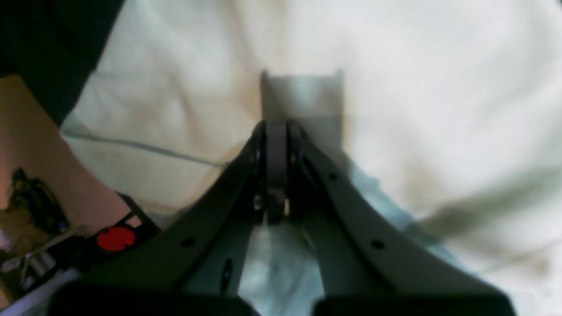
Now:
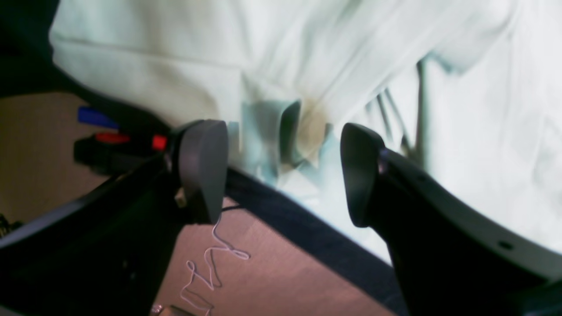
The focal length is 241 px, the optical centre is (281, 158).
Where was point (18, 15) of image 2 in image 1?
[45, 80]
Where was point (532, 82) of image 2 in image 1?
out of view
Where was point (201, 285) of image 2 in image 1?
hidden
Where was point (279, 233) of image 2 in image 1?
out of view
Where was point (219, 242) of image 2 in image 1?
hidden
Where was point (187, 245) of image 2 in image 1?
hidden
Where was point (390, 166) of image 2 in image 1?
on the gripper
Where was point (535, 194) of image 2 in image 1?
out of view
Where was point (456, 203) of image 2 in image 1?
on the gripper
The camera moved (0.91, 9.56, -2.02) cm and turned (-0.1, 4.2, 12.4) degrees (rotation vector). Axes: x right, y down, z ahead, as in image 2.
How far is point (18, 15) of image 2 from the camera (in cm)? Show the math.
In image 1: (45, 80)
Lens distortion: too large to triangulate
Depth by eye ≈ 18.6 cm
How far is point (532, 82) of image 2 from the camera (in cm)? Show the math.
In image 1: out of view, so can't triangulate
Depth by eye ≈ 13.4 cm
